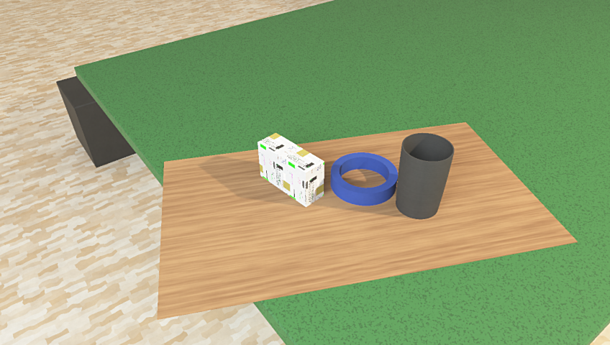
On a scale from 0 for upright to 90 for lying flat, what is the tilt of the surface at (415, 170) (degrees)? 1
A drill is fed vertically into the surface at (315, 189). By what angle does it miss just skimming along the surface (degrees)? 0
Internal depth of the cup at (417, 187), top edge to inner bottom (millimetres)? 98
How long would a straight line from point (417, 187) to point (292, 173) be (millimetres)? 176
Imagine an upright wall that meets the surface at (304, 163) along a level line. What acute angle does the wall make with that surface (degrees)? 90
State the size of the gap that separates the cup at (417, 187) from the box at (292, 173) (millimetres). 105
